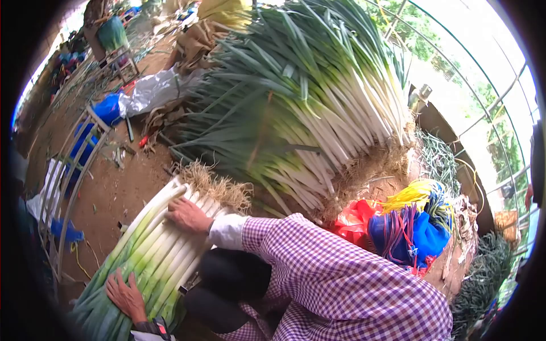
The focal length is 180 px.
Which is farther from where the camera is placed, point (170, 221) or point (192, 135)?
point (192, 135)

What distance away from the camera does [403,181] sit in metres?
1.07

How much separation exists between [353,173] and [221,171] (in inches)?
26.92

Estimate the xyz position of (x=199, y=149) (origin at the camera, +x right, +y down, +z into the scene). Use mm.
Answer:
(-456, -87, 936)

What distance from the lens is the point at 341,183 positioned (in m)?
0.68

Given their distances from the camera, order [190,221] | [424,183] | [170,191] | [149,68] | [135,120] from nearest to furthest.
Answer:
[190,221] → [170,191] → [424,183] → [135,120] → [149,68]

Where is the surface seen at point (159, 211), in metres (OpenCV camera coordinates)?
(-0.373, 0.149, 0.443)

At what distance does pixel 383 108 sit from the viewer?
1.925 ft

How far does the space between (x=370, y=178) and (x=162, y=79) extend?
158.7cm

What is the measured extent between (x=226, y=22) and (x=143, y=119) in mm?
954

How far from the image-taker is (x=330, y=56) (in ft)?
2.01

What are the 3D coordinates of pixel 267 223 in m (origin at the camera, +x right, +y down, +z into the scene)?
(-0.023, 0.119, 0.341)

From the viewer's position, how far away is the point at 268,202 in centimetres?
86.8

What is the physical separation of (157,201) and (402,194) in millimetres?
1331

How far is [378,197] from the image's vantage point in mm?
1014

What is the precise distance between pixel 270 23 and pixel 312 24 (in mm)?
191

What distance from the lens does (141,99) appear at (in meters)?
1.03

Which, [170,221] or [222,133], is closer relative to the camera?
[170,221]

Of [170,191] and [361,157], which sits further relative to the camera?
[361,157]

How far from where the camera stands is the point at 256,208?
0.86 metres

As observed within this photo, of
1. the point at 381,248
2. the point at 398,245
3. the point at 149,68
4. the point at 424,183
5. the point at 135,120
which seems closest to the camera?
the point at 398,245

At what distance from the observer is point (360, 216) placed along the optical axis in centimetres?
87.7

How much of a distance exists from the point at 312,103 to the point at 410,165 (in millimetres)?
1007
